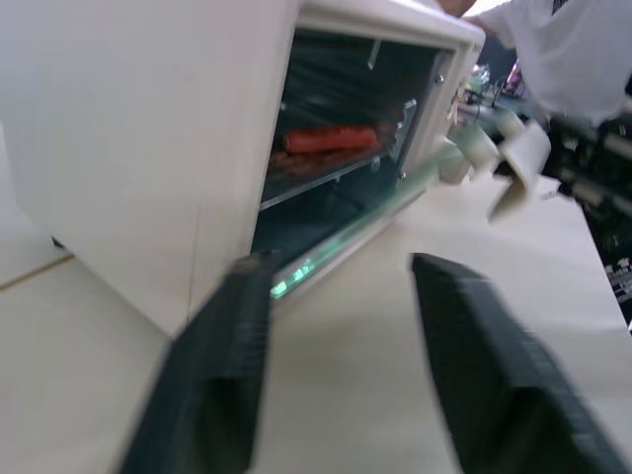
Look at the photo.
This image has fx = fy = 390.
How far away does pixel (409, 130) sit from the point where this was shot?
14.4 inches

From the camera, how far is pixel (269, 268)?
3.6 inches

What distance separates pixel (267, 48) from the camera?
4.5 inches

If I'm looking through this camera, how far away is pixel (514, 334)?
2.6 inches

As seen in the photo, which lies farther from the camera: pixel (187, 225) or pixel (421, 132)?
pixel (421, 132)

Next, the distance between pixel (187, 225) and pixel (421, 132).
10.6 inches

